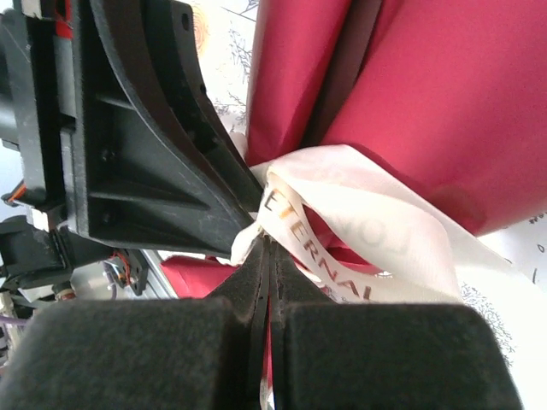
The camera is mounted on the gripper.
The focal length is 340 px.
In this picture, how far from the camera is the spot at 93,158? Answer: approximately 5.2 in
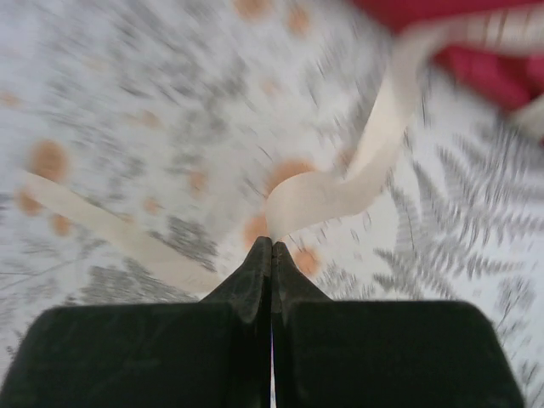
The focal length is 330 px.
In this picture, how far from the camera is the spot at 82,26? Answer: approximately 10.6 in
